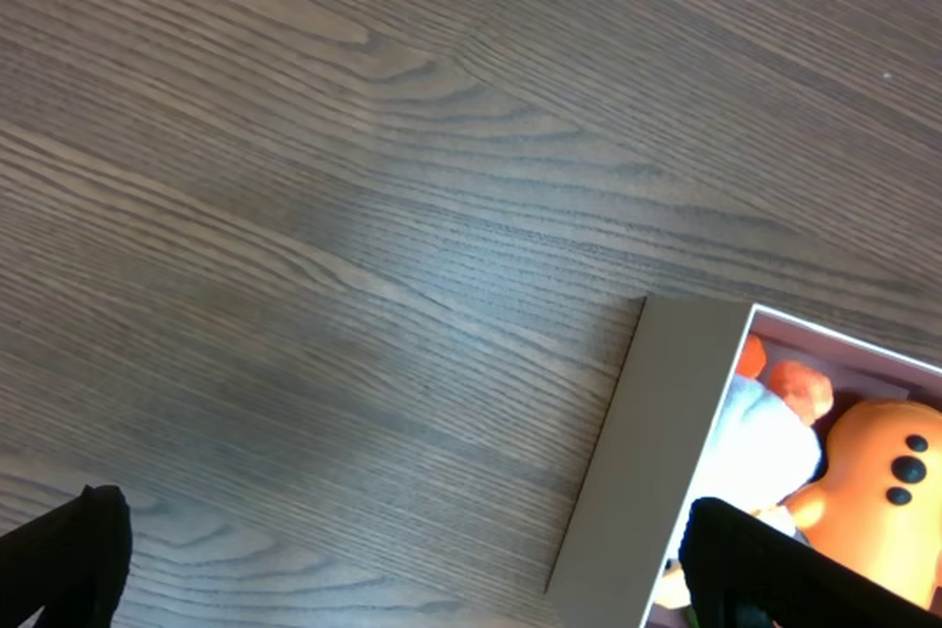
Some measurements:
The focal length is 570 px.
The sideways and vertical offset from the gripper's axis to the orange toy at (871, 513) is 9.7 in right and 6.1 in down.
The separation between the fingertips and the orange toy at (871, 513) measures 13.0 in.
